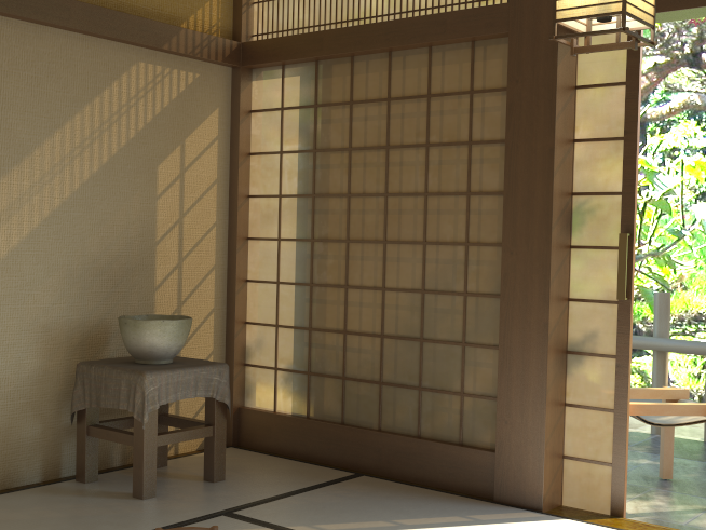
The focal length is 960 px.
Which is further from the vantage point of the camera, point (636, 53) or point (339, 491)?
point (339, 491)

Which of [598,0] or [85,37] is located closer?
[598,0]

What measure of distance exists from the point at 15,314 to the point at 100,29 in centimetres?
148

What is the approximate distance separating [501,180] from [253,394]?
205cm

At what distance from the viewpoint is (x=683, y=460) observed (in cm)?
601

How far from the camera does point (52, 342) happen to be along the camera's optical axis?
15.7 feet

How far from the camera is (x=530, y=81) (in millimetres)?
4415

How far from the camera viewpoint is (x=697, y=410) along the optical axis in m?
4.87

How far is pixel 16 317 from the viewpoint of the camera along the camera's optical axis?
182 inches

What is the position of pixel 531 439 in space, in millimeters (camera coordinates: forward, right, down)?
(4409, 829, 811)

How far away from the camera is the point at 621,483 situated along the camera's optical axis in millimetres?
4330

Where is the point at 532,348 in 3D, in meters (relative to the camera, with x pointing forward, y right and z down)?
(4.41, 0.83, 0.38)

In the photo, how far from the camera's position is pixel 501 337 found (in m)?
4.51

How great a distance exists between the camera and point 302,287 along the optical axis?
543 centimetres

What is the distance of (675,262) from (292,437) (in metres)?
5.92

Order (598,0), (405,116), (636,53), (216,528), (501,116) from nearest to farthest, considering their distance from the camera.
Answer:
1. (216,528)
2. (598,0)
3. (636,53)
4. (501,116)
5. (405,116)

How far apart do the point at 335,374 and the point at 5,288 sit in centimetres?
176

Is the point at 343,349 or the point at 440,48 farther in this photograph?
the point at 343,349

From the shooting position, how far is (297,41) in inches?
210

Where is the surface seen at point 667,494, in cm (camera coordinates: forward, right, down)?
(514, 171, 125)

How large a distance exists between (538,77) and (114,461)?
2930 mm

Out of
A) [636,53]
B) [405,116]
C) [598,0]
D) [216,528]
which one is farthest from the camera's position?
[405,116]

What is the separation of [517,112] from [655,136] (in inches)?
238
